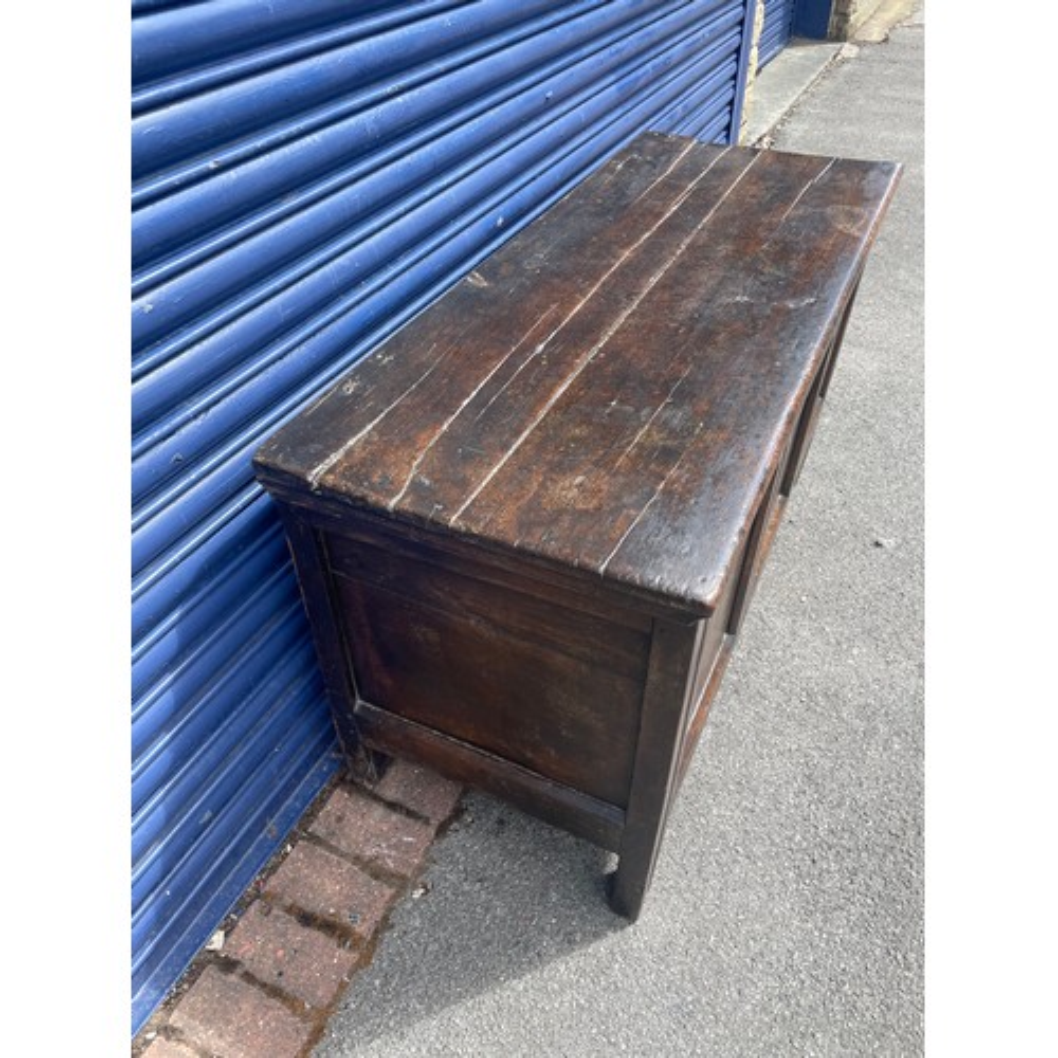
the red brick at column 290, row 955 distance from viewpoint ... 162.3cm.
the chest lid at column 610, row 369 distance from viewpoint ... 152.5cm.
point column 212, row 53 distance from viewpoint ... 125.3cm.
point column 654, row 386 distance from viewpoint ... 149.5cm.
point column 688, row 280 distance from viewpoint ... 174.4cm.
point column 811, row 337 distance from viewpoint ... 160.2cm.
